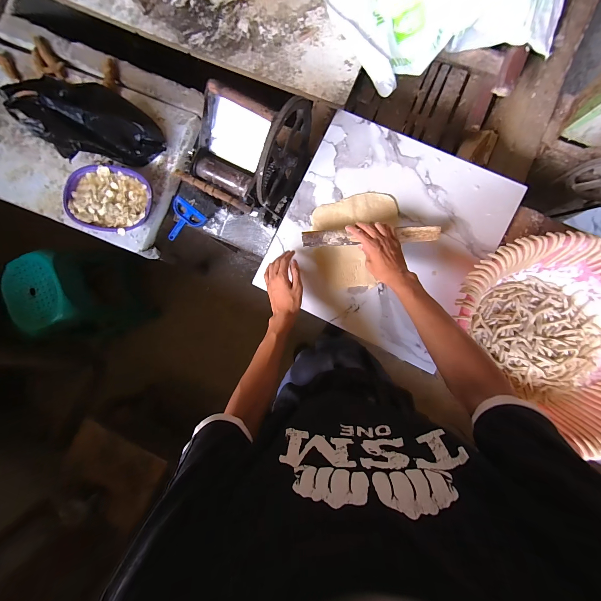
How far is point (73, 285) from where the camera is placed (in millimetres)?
1365

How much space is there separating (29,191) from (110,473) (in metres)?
1.189

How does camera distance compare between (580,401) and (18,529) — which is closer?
(580,401)

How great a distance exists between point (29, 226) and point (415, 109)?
5.668ft

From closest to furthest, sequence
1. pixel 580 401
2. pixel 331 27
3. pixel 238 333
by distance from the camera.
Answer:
pixel 580 401 → pixel 331 27 → pixel 238 333

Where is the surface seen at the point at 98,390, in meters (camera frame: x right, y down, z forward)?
(-1.059, 0.469, 1.362)

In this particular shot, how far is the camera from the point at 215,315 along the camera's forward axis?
1.647 m

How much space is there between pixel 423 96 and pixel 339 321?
1022mm

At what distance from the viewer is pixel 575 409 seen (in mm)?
558

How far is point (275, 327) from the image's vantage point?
53.0 centimetres

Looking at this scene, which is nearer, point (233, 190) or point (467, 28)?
point (233, 190)

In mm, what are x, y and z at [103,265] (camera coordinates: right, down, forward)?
(-1091, -191, 1440)

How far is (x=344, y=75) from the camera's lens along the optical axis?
87.3 centimetres

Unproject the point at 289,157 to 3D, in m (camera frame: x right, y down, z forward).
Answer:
(-0.029, -0.358, 0.652)

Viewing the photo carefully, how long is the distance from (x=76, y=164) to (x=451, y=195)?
4.274 ft

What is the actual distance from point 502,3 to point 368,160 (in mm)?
593

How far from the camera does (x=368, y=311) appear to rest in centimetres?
64.1

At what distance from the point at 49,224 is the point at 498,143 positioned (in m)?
1.926

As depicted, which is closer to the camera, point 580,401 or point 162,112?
point 580,401

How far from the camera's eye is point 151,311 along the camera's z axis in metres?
1.600

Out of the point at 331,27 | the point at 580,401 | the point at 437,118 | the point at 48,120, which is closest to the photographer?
the point at 580,401

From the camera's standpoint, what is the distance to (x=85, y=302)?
56.23 inches

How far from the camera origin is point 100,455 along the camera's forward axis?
3.631ft
